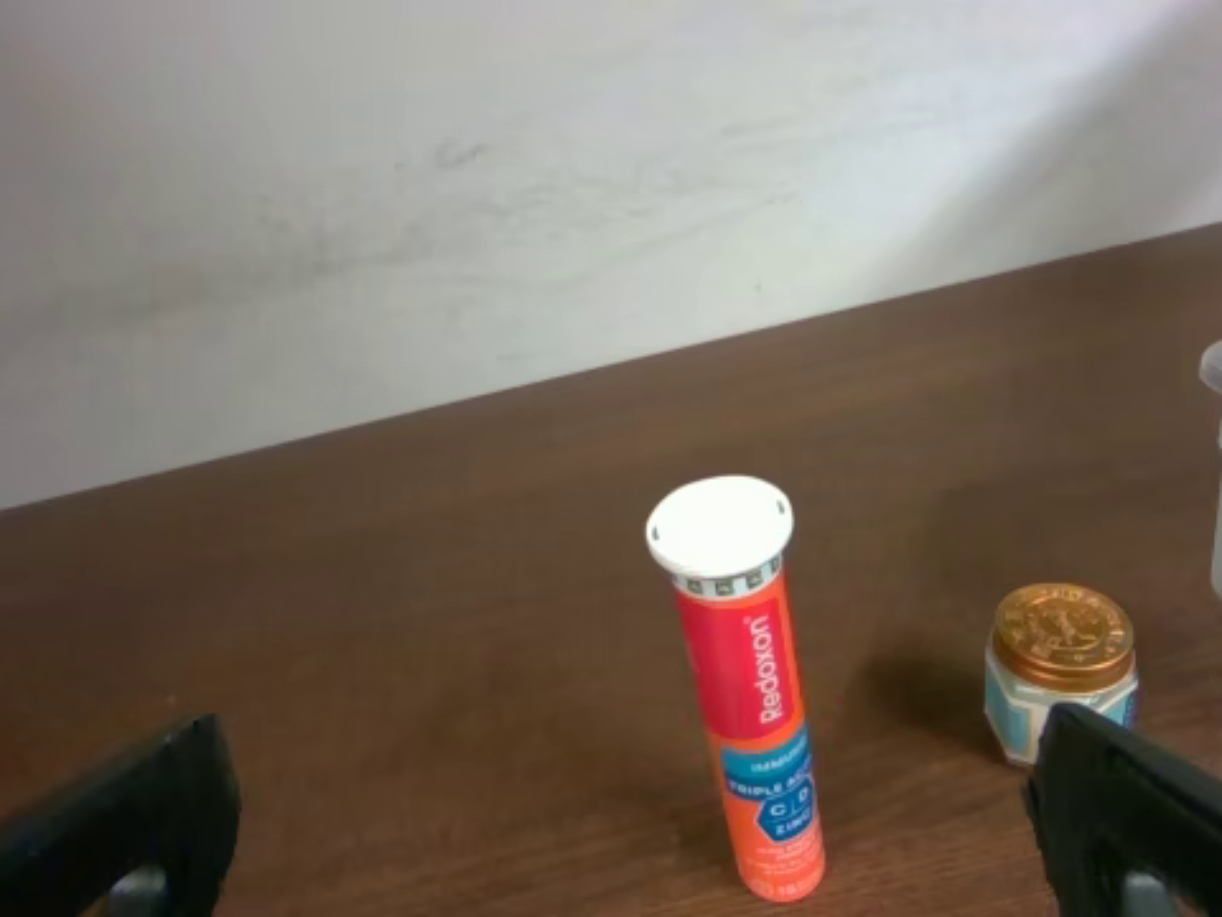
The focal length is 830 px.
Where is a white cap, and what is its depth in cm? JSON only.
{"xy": [721, 523], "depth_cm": 18.1}
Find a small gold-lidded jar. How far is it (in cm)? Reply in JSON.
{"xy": [1060, 653], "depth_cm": 24.0}
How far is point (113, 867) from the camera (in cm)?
7.4
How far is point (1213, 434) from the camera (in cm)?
40.1
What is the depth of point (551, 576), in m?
0.413
